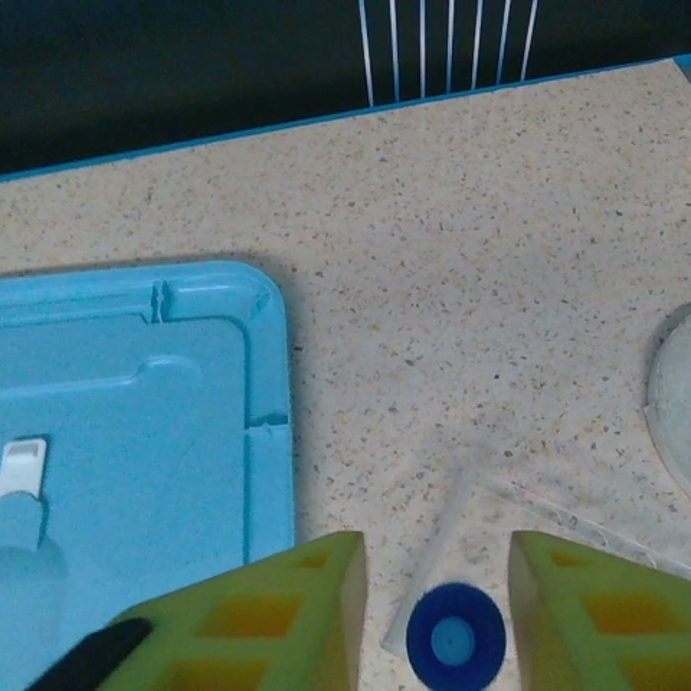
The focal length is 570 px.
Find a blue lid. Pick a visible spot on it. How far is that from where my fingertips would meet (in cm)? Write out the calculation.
Where the fingertips would meet: pixel (438, 560), depth ≈ 9.3 cm
Blue lid: pixel (454, 637), depth ≈ 8.9 cm
Ahead = object depth - fingertip depth = 8.9 - 9.3 = -0.4 cm
Right of the fingertips ≈ 0.3 cm
Down from the fingertips ≈ 1.1 cm
Distance = sqrt(ahead^2 + right^2 + down^2) = sqrt((-0.4)^2 + 0.3^2 + 1.1^2) = 1.2 cm
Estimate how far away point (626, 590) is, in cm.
7.0
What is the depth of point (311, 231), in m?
0.322
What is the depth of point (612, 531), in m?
0.247
